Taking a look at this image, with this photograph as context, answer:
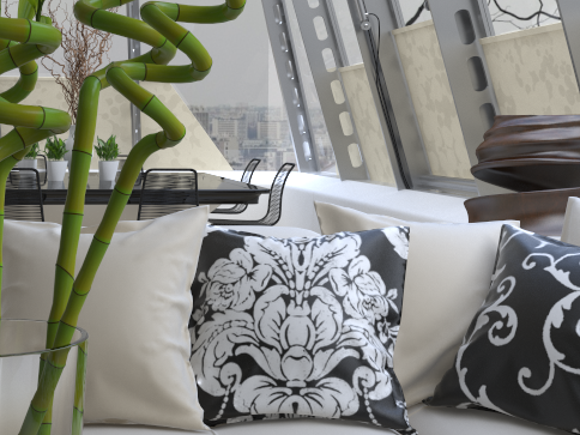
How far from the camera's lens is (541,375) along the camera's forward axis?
2.43 meters

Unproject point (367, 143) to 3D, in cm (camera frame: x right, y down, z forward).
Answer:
(68, -66, 936)

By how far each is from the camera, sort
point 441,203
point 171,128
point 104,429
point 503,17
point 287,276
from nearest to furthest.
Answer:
point 171,128 < point 104,429 < point 287,276 < point 503,17 < point 441,203

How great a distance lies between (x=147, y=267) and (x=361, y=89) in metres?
6.73

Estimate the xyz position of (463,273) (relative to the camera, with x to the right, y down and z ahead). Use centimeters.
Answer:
(44, 14, 276)

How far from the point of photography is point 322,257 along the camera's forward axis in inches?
102

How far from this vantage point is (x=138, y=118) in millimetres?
11394

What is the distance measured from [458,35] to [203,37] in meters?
5.07

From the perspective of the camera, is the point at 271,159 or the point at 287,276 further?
the point at 271,159

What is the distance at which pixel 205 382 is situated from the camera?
2.48m

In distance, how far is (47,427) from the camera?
1.00 m

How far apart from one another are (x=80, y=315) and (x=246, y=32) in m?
8.94

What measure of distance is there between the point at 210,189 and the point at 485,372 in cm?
483

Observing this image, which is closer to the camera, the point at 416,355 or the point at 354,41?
the point at 416,355

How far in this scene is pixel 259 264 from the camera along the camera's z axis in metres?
2.57

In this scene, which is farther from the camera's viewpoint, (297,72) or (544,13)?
(297,72)

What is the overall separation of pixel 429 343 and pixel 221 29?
8.76 meters

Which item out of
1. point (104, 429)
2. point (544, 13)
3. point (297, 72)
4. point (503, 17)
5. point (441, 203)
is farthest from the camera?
point (297, 72)

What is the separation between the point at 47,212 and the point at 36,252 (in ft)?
16.3

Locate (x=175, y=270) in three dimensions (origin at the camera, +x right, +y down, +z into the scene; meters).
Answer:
(-0.27, 0.12, 2.52)

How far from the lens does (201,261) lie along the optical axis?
8.72 ft

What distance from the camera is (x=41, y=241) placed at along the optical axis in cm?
254

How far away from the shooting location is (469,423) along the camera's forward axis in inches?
98.2
